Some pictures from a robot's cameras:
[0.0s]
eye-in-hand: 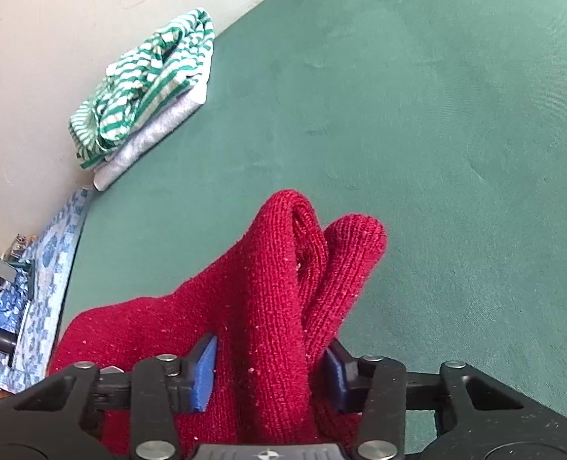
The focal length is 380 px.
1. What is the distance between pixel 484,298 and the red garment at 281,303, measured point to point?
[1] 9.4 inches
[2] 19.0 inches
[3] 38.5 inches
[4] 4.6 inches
4
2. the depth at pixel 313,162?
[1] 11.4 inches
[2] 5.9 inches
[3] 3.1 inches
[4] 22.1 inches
1
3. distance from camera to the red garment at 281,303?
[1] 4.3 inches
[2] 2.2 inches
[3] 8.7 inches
1
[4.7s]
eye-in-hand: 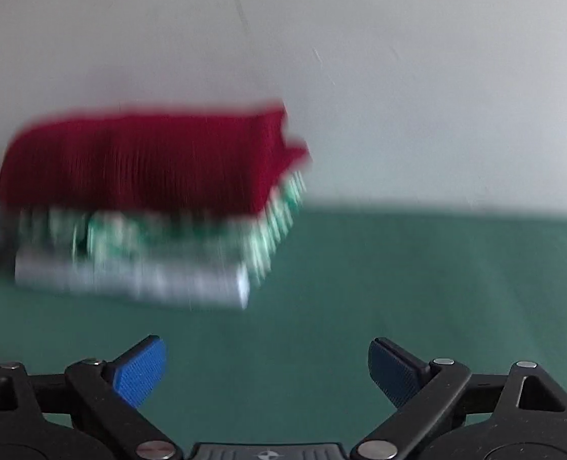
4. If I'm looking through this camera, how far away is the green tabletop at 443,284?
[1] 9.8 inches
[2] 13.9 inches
2
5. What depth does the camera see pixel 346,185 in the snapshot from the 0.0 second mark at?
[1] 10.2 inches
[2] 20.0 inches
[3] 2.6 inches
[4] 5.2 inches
1
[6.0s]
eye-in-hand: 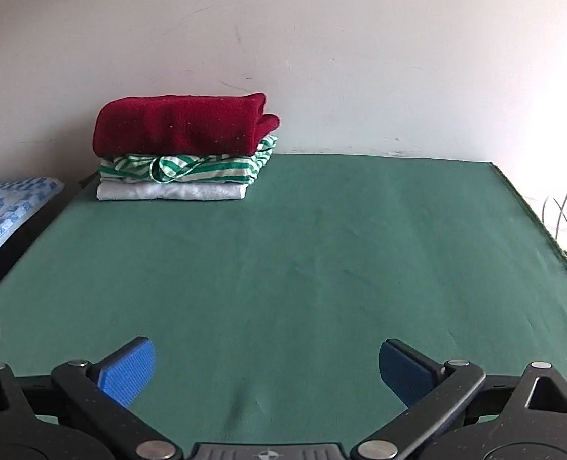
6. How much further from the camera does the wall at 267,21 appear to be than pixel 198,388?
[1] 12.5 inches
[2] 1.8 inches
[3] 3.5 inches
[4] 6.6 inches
1
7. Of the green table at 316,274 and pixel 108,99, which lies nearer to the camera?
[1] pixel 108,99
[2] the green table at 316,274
2
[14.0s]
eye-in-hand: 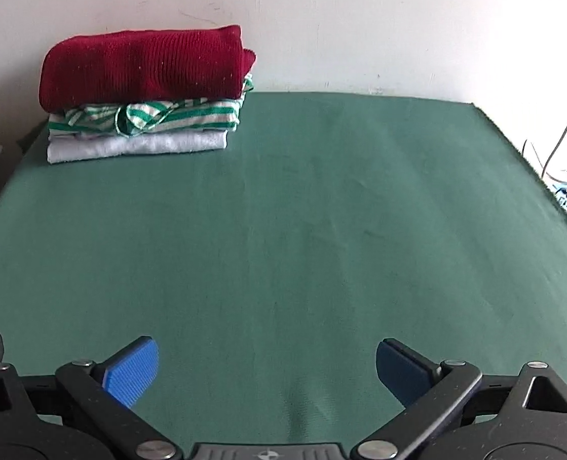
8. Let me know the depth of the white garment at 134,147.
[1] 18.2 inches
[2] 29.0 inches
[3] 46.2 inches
1
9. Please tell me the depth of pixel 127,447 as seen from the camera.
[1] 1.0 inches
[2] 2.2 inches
2
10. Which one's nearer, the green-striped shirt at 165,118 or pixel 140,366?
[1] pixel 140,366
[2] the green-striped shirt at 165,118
1
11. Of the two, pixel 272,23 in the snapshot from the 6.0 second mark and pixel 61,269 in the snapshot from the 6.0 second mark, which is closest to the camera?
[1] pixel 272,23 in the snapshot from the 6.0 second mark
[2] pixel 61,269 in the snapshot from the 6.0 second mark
2
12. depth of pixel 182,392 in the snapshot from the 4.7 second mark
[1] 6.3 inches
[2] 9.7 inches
2
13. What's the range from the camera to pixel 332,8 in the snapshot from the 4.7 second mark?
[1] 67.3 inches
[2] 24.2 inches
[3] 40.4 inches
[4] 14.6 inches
4
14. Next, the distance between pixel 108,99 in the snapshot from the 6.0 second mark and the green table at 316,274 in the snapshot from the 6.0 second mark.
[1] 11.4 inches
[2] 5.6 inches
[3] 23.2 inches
3
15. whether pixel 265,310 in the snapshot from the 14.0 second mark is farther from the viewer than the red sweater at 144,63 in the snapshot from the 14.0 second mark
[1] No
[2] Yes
1
